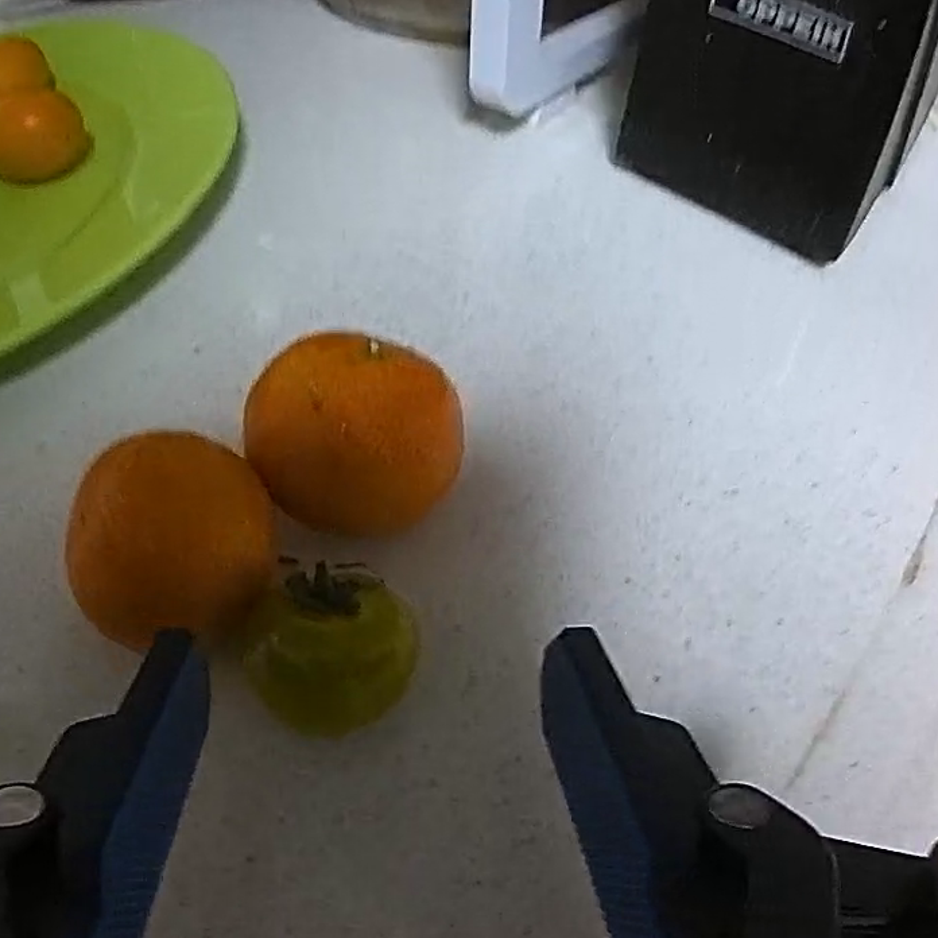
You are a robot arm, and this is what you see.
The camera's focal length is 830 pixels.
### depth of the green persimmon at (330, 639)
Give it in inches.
5.1 inches

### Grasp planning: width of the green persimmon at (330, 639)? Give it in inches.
1.1 inches

